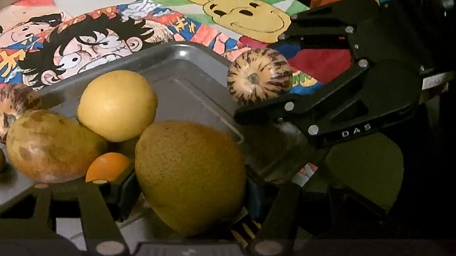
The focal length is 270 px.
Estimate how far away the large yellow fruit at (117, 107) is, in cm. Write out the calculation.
Actual size ~ 5.5 cm
Opposite edges: (100, 135), (138, 74)
Size in the image = sqrt((138 - 100)**2 + (135 - 74)**2) = 72 px
Depth = focal length * actual size / size in the image = 270 * 5.5 / 72 = 20.6 cm
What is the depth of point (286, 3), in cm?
46.6
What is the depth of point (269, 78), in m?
0.194
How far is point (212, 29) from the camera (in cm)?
33.5
